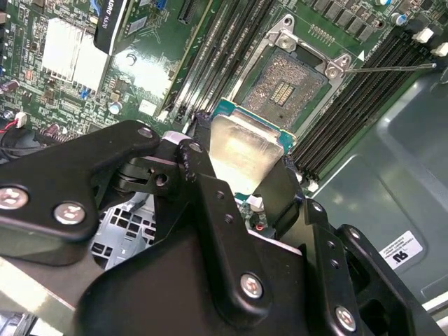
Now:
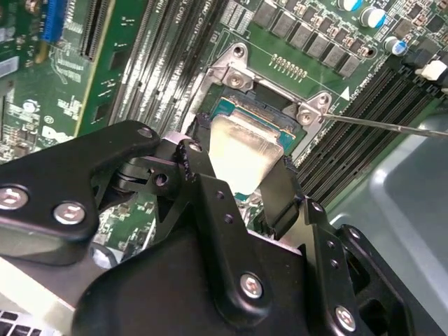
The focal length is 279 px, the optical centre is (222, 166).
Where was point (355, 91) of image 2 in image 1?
[368, 54]
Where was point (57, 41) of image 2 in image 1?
[161, 10]
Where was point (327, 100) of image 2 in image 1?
[347, 60]
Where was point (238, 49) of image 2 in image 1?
[287, 20]
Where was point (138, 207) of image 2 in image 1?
hidden
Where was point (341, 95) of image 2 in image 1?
[358, 57]
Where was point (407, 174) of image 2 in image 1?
[405, 118]
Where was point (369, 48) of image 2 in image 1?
[379, 21]
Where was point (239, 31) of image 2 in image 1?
[290, 6]
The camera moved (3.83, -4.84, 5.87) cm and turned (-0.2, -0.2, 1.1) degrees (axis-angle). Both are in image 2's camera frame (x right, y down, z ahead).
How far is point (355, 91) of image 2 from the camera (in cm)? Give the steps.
Match in image 1: (368, 54)
Lens distortion: small
Without the rotation = (368, 54) rotated by (0.2, 0.2, -1.1) degrees = (367, 50)
Shift in y = 50 - 91 = -41 px
Pixels from centre = 50 - 166 = -116 px
Depth = (focal length · move down - pixels from centre · move ahead) / shift = (279 · (-4.84) - (-116) · 5.87) / (-41) = (-1350.36 - (-680.92)) / (-41) = -669.44 / (-41) = 16.3 cm
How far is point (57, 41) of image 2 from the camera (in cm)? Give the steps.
Match in image 1: (161, 10)
Lens distortion: small
Without the rotation = (161, 10) rotated by (0.2, 0.2, -1.1) degrees = (159, 10)
Shift in x = 159 - 57 = 102 px
Pixels from centre = 159 - 222 = -63 px
Depth = (focal length · move right - pixels from centre · move ahead) / shift = (279 · 3.83 - (-63) · 5.87) / 102 = (1068.57 - (-369.81)) / 102 = 1438.38 / 102 = 14.1 cm
